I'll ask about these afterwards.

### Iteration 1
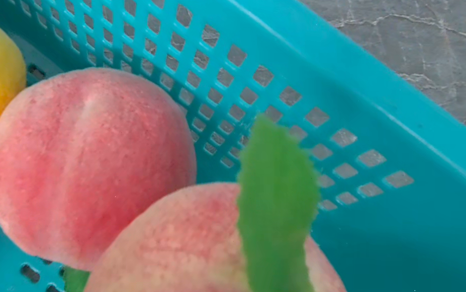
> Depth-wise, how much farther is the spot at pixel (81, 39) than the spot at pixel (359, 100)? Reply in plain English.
With the spot at pixel (359, 100) set to zero depth, the spot at pixel (81, 39) sits at 5.9 cm.

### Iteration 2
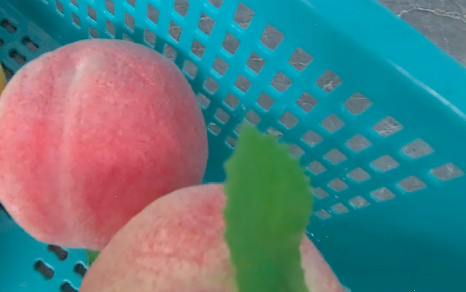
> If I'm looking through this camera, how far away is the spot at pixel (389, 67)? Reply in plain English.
In this image, the depth of the spot at pixel (389, 67) is roughly 8.9 cm.

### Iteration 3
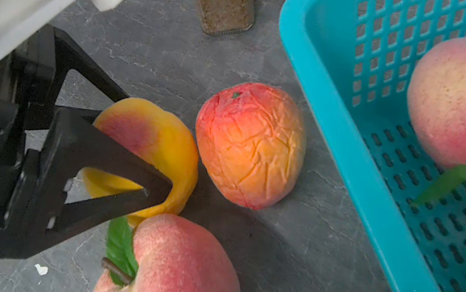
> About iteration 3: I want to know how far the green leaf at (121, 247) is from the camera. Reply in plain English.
The picture puts the green leaf at (121, 247) at a depth of 18.9 cm.
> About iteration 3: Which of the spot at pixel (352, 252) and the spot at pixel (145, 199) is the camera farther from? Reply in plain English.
Depth comparison of the spot at pixel (352, 252) and the spot at pixel (145, 199): the farther is the spot at pixel (352, 252).
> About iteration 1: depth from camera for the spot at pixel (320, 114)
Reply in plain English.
The camera sees the spot at pixel (320, 114) at a depth of 11.0 cm.
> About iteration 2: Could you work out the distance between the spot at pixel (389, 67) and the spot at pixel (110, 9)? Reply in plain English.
The 3D distance between the spot at pixel (389, 67) and the spot at pixel (110, 9) comes to 11.1 cm.
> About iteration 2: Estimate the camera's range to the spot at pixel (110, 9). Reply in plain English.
The z-distance from the camera to the spot at pixel (110, 9) is 13.7 cm.
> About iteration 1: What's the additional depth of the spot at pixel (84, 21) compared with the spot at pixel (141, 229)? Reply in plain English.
The spot at pixel (84, 21) is farther from the camera than the spot at pixel (141, 229) by 6.1 cm.
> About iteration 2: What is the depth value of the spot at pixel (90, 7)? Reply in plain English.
From where the picture was taken, the spot at pixel (90, 7) is about 14.1 cm away.
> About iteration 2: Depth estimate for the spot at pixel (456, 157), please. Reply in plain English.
Looking through the camera, the spot at pixel (456, 157) is about 9.9 cm away.
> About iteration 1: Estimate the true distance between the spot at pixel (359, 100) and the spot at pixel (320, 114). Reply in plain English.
Taking depth into account, the spot at pixel (359, 100) and the spot at pixel (320, 114) are 1.6 cm apart.
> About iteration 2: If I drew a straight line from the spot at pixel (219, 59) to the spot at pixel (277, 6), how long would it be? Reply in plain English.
The distance from the spot at pixel (219, 59) to the spot at pixel (277, 6) is 6.1 cm.
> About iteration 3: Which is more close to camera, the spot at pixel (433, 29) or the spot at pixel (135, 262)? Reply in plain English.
Of the spot at pixel (433, 29) and the spot at pixel (135, 262), the one in front from the camera's view is the spot at pixel (135, 262).
